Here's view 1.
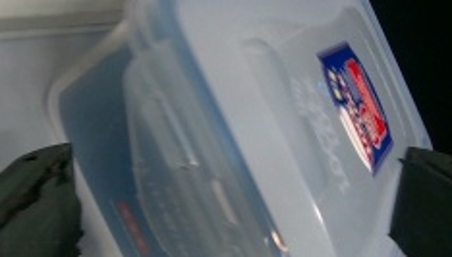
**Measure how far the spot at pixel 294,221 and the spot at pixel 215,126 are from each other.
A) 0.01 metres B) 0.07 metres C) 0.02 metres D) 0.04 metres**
D) 0.04 metres

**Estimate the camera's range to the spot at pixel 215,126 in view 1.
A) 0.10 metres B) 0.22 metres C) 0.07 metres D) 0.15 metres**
A) 0.10 metres

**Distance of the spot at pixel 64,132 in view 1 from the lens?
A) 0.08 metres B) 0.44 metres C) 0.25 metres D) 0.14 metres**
D) 0.14 metres

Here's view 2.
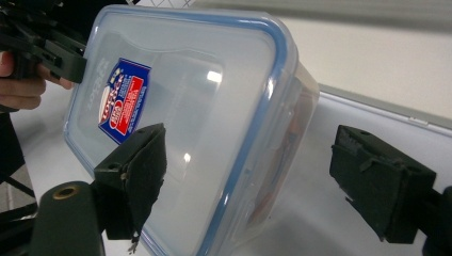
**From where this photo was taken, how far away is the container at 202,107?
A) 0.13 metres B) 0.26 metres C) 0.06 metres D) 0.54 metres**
A) 0.13 metres

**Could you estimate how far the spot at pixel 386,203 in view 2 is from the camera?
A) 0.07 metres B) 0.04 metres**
A) 0.07 metres

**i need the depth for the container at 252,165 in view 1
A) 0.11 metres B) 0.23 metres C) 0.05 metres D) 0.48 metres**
A) 0.11 metres

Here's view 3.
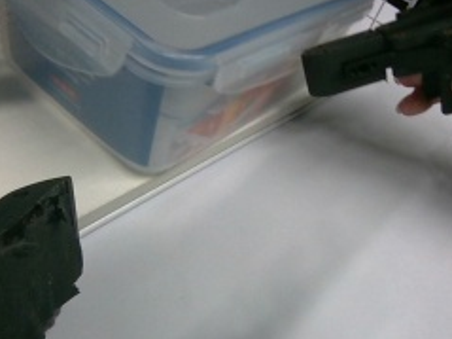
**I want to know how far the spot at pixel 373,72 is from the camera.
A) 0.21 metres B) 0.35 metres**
A) 0.21 metres

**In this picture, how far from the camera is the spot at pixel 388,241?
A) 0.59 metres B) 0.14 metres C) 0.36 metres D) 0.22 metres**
D) 0.22 metres

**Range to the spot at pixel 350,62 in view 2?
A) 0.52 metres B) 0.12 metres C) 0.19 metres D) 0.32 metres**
C) 0.19 metres

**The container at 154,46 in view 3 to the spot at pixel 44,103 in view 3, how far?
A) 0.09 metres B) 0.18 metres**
A) 0.09 metres

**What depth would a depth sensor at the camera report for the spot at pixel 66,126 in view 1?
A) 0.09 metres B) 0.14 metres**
B) 0.14 metres

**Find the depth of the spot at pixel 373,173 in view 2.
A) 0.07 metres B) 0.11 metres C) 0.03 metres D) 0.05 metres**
A) 0.07 metres

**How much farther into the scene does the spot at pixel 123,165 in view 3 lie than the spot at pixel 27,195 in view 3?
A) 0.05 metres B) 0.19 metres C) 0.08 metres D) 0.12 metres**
D) 0.12 metres

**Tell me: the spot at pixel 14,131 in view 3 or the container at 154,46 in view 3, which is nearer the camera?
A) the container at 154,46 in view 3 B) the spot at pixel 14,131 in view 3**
A) the container at 154,46 in view 3

